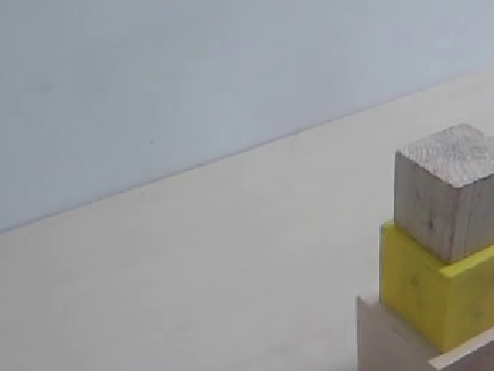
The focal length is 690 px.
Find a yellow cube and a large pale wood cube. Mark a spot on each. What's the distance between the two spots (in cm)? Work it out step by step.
Yellow cube: at (450, 303), depth ≈ 35.3 cm
Large pale wood cube: at (457, 177), depth ≈ 32.2 cm
Offset across the image ≈ 6.0 cm
Depth offset = 35.3 − 32.2 = 3.1 cm
Straight-line distance = √(offset across the image² + depth offset²) = √(6.0² + 3.1²) = 6.8 cm
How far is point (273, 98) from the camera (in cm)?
66.1
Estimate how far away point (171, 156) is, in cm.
63.9
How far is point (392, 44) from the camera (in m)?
0.70
